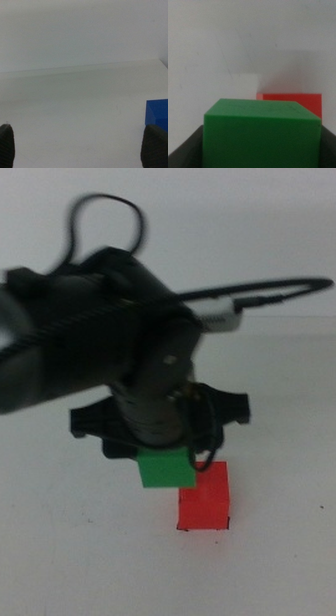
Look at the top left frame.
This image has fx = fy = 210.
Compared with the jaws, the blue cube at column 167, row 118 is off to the right.
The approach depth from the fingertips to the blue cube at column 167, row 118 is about 17.0 cm.
